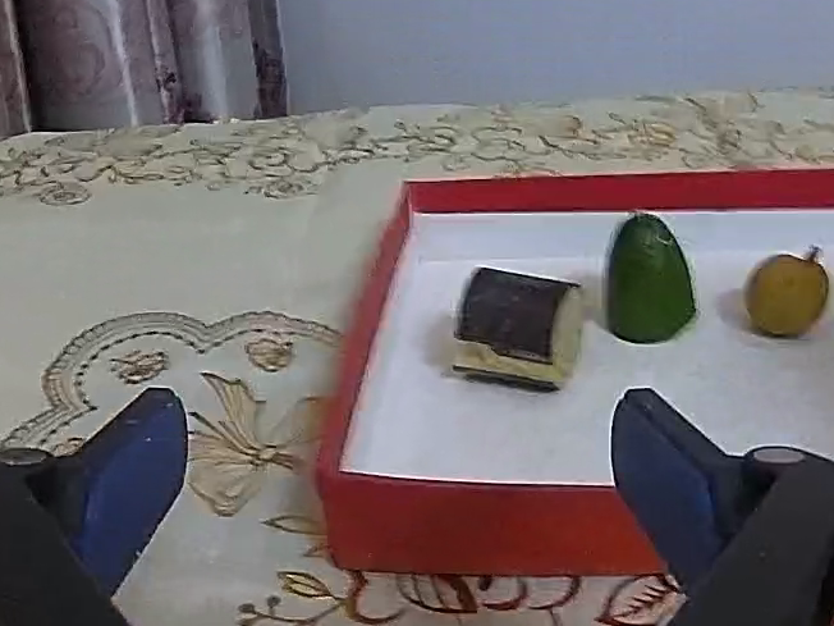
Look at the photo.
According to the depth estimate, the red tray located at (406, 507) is 22.1 centimetres from the camera.
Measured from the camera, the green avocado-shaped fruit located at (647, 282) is 31.5 centimetres away.
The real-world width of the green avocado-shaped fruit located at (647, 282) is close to 3.0 centimetres.
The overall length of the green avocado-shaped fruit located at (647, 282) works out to 4.4 centimetres.
